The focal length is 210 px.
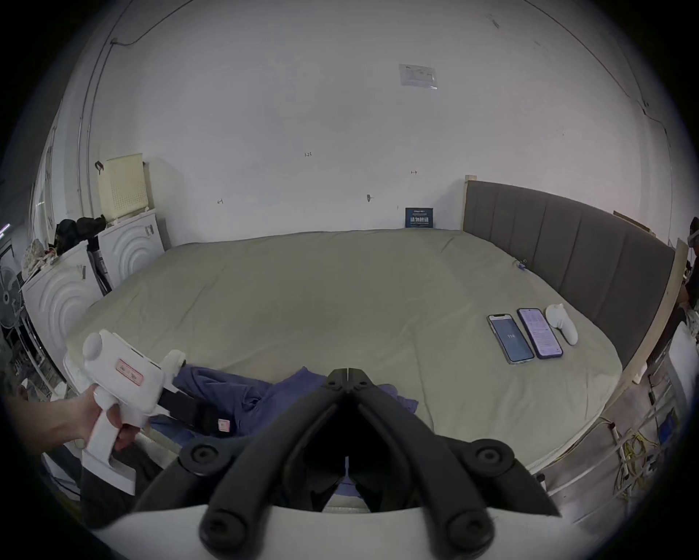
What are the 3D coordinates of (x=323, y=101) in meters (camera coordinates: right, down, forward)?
(-0.147, -0.993, 0.866)

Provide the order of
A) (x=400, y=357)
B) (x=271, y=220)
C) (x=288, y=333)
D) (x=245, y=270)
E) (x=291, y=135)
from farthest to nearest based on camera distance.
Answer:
(x=271, y=220)
(x=291, y=135)
(x=245, y=270)
(x=288, y=333)
(x=400, y=357)

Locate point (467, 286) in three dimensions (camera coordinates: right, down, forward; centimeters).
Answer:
(33.9, 1.8, 53.3)

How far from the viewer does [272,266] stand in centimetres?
74.2

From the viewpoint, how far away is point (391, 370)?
331 millimetres

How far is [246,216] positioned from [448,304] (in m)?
1.246

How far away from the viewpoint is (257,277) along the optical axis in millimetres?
663

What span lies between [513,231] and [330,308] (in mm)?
746

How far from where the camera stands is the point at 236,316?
0.474 metres

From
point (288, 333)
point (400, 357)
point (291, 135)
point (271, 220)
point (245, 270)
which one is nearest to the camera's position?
point (400, 357)

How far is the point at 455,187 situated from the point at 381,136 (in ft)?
1.738

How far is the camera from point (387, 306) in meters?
0.493

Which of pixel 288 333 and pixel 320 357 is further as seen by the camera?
pixel 288 333

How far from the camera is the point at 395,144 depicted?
3.210 feet

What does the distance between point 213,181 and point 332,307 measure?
125.6cm

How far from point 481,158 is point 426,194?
0.457 m

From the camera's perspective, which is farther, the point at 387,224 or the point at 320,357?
the point at 387,224

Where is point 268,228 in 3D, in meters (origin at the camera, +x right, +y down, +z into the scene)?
(-0.511, -0.329, 1.221)

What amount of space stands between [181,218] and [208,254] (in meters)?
0.662

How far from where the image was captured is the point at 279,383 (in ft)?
0.962

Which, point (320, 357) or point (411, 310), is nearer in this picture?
point (320, 357)

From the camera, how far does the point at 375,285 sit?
22.93 inches

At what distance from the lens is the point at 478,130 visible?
87.6 centimetres
